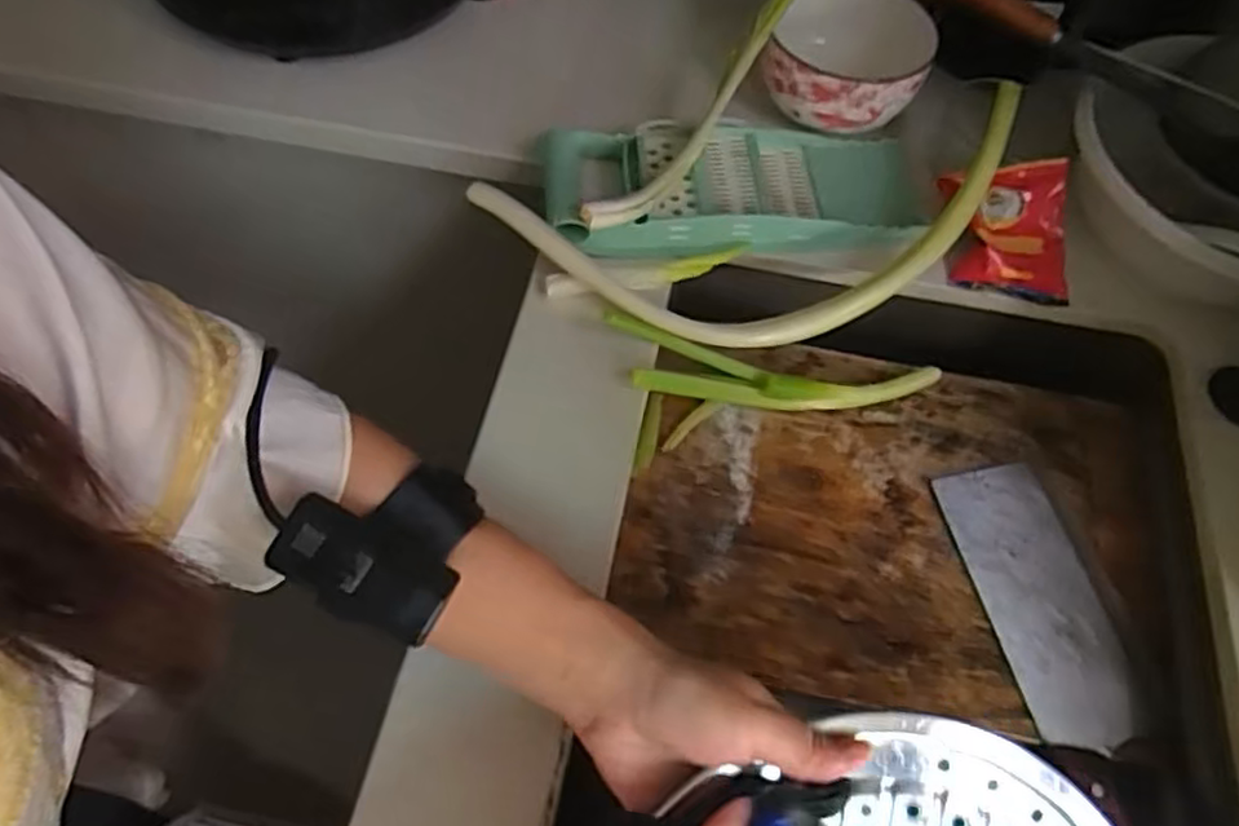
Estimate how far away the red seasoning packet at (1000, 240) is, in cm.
56.6
